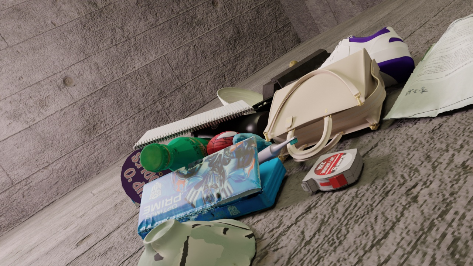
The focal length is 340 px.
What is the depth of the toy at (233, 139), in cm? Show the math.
Edge pixels: (206, 147), (271, 143)
Real size: about 11.8 cm
Apparent size = sqrt((271 - 206)^2 + (147 - 143)^2) = 65 px
Depth = focal length * real size / apparent size = 340 * 11.8 / 65 = 61.7 cm
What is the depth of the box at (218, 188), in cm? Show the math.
Edge pixels: (139, 213), (285, 169)
Real size: about 23.1 cm
Apparent size = sqrt((285 - 139)^2 + (213 - 169)^2) = 152 px
Depth = focal length * real size / apparent size = 340 * 23.1 / 152 = 51.7 cm
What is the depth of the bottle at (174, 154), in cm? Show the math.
Edge pixels: (140, 158), (208, 141)
Real size: about 13.0 cm
Apparent size = sqrt((208 - 140)^2 + (158 - 141)^2) = 70 px
Depth = focal length * real size / apparent size = 340 * 13.0 / 70 = 63.1 cm
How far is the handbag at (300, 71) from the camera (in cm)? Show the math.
Edge pixels: (262, 93), (327, 52)
Real size: about 21.0 cm
Apparent size = sqrt((327 - 262)^2 + (93 - 52)^2) = 77 px
Depth = focal length * real size / apparent size = 340 * 21.0 / 77 = 92.7 cm
